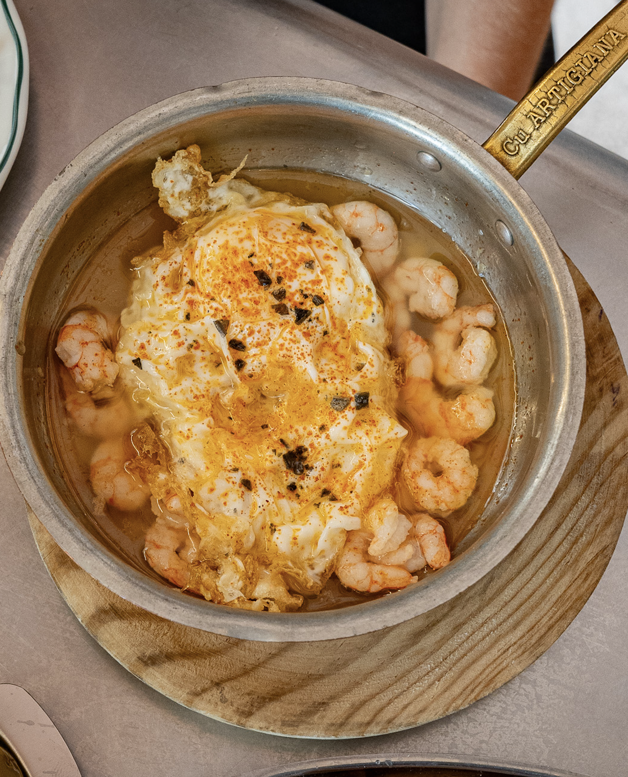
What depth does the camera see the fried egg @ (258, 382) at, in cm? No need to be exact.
It's about 32 cm away.
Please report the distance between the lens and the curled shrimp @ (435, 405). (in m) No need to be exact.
I'd say 0.32 m.
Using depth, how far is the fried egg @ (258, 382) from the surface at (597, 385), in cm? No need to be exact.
12 cm or so.
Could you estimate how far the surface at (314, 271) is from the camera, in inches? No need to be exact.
The camera is 12 in from the surface at (314, 271).
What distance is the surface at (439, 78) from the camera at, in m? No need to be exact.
0.34 m from the camera.
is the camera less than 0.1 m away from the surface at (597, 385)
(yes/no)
No.
